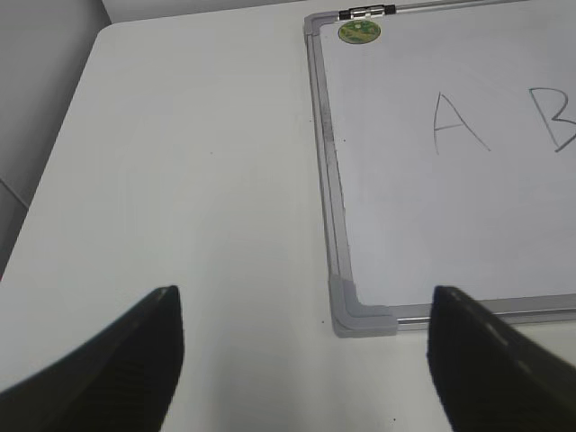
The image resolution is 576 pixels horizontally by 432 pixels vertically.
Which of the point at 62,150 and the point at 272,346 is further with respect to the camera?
the point at 62,150

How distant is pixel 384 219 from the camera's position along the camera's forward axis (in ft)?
1.347

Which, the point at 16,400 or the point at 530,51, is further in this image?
the point at 530,51

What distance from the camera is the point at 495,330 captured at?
0.298 feet

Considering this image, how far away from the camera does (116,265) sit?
0.413 m

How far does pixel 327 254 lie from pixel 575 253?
8.08 inches

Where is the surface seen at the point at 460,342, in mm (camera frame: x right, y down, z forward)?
(38, 31, 98)

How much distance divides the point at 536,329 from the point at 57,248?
1.395 feet

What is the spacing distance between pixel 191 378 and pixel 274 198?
0.181m

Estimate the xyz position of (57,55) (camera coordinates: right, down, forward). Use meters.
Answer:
(-0.312, -0.197, 0.604)

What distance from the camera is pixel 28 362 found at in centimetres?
36.4

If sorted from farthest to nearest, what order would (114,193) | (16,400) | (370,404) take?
(114,193), (370,404), (16,400)

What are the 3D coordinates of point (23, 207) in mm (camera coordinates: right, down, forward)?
(-306, 7, 518)

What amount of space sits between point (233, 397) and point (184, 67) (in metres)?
0.429

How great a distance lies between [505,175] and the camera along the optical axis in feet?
1.401

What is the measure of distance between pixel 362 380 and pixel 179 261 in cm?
19.0

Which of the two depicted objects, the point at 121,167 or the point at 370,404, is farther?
the point at 121,167

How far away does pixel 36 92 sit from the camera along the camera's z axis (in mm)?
556

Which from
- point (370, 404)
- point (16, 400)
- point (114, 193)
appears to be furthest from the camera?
point (114, 193)

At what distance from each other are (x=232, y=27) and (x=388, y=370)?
1.688ft

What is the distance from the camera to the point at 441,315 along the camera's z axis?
0.351 feet

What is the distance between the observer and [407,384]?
1.063 feet

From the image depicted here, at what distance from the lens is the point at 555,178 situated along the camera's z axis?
419mm
